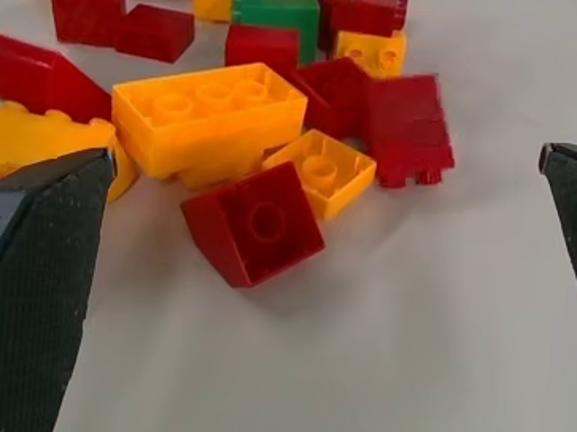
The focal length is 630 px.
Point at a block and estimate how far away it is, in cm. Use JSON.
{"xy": [253, 227], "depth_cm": 17.6}
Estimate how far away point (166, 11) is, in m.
0.30
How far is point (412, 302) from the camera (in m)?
0.20
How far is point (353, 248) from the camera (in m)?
0.22
